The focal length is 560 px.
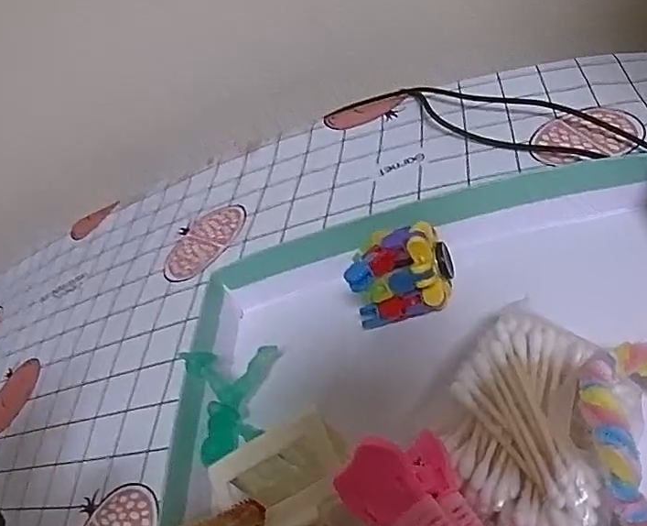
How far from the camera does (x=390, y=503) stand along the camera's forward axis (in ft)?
0.501

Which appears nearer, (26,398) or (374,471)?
(374,471)

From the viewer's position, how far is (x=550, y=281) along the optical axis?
236mm

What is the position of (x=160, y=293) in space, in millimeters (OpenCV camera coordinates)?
(-110, 16, 370)

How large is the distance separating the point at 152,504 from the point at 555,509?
19.4 centimetres

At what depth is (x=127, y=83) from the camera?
0.486 metres

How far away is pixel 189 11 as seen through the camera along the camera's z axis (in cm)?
43.4

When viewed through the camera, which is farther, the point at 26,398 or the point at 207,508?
the point at 26,398

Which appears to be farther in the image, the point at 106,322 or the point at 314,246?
the point at 106,322

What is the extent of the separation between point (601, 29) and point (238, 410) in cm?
37.0

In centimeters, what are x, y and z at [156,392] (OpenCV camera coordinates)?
(-9.6, 6.7, 30.4)

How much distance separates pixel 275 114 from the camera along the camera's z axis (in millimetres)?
484

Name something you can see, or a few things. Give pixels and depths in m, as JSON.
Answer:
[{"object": "block toy", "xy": [402, 278], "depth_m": 0.232}]

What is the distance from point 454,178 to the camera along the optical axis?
318 millimetres

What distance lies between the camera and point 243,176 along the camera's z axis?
1.408 feet

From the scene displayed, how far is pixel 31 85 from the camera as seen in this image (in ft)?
1.618

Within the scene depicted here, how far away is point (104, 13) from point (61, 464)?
14.26 inches

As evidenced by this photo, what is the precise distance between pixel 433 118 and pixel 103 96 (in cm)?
31.5
